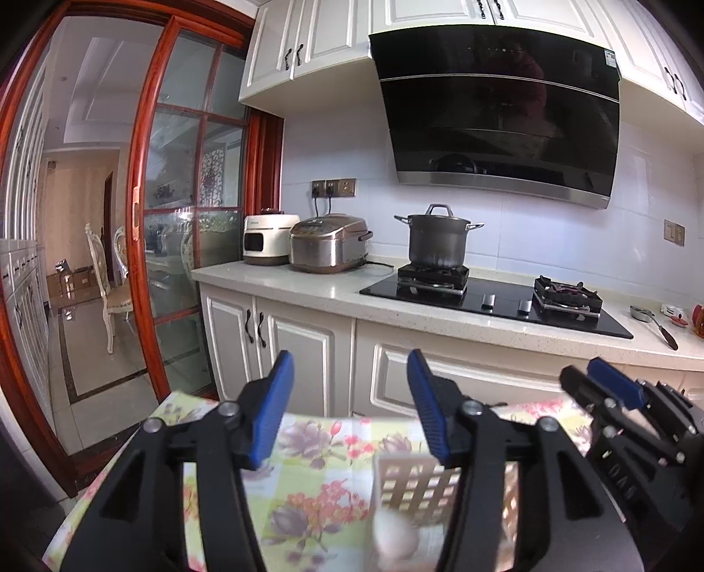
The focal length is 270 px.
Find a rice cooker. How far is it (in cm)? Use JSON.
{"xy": [327, 244], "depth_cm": 96.4}
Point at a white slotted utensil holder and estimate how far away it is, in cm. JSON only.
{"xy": [409, 481], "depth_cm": 15.6}
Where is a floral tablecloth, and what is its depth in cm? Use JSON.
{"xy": [317, 474], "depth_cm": 27.7}
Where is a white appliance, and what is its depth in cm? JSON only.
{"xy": [268, 240], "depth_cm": 109.3}
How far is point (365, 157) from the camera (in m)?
1.19
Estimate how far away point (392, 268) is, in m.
1.14
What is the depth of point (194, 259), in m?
1.21
